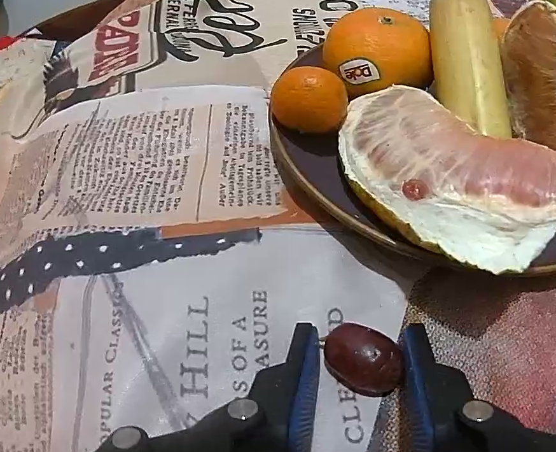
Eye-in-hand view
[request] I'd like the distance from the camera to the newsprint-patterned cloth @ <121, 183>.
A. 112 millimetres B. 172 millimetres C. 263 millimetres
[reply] B
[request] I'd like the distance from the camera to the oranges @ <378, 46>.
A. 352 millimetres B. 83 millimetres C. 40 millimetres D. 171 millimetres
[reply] D
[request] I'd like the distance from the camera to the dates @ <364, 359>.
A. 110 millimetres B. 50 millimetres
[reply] A
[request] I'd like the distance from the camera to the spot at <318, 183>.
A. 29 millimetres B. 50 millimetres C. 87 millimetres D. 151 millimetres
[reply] D
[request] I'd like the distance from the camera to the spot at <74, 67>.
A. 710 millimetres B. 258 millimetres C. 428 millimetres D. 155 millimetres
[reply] B
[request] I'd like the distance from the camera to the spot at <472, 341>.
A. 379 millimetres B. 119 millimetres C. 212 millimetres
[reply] B
